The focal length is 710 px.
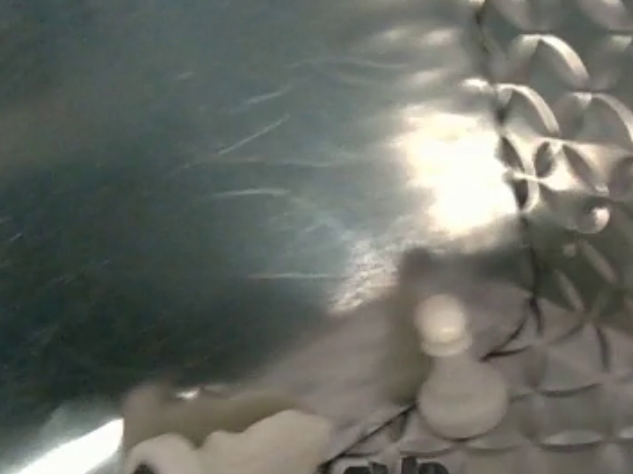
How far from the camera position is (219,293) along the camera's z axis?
111mm

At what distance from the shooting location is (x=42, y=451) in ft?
0.351

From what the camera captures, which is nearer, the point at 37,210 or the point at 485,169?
the point at 37,210

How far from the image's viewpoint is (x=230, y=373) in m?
0.116

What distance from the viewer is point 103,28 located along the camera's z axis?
95 mm

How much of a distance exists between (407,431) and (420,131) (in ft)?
0.172

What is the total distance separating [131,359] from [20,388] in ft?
0.049

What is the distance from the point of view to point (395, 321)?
4.96 inches

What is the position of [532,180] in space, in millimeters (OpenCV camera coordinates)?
(37, -10, 119)

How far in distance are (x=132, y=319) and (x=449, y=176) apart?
0.186 ft

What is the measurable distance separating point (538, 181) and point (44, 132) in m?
0.076

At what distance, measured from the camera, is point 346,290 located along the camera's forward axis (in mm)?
120

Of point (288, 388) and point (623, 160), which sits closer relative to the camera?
point (623, 160)

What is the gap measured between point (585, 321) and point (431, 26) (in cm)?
5.7

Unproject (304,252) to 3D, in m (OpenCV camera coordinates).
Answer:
(-0.002, 0.003, 0.115)

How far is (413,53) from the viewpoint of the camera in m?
0.113

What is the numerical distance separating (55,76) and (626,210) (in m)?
0.081

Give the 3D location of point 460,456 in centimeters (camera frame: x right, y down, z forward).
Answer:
(2.4, 3.6, 11.3)

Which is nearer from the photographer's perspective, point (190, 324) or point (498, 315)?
point (190, 324)

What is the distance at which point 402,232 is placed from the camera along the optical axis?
0.399 ft

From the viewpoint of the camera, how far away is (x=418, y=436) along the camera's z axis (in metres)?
0.122
